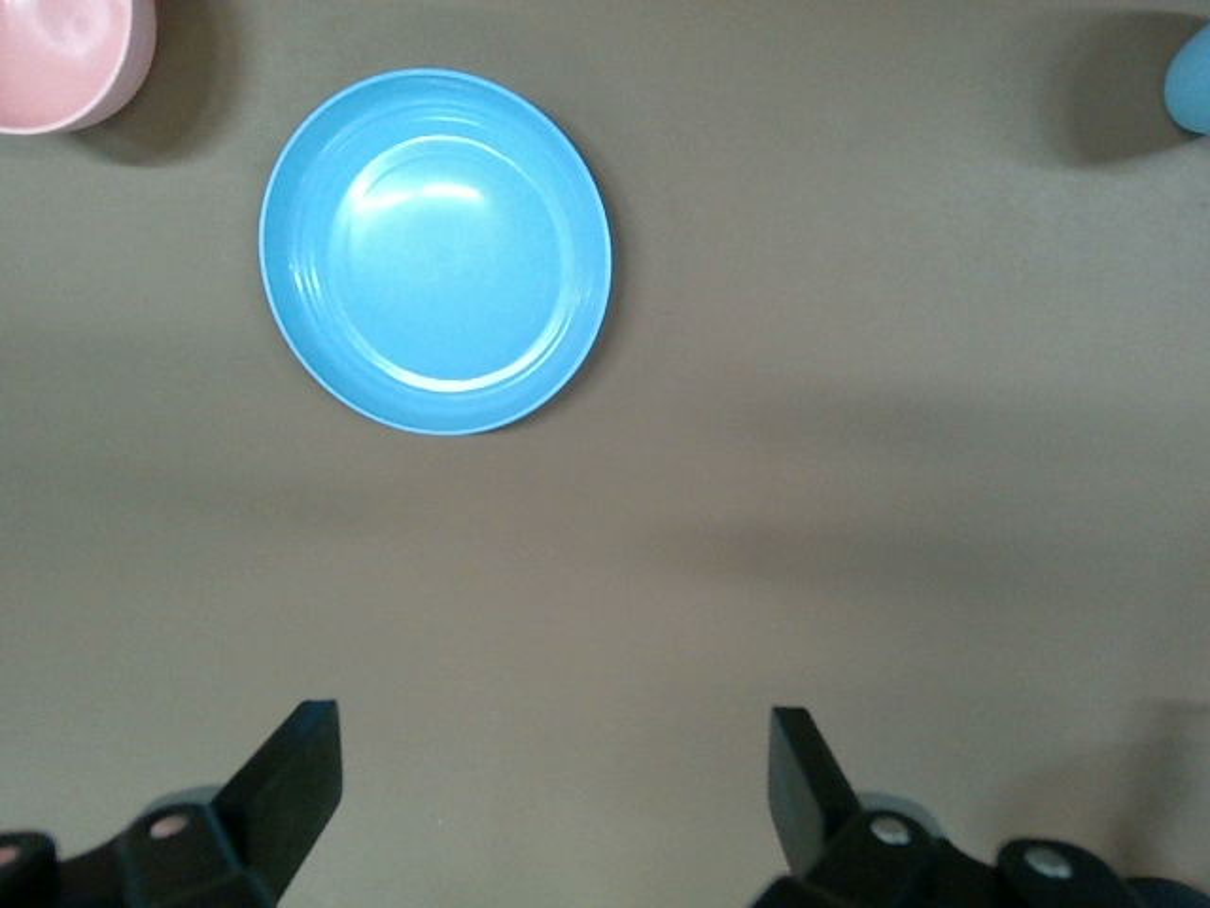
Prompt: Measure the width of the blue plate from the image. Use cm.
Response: 20.2 cm.

